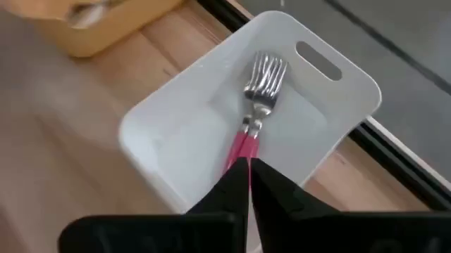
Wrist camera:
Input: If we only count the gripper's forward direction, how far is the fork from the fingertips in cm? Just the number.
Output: 16.5
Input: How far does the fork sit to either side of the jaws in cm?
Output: 2.7 to the right
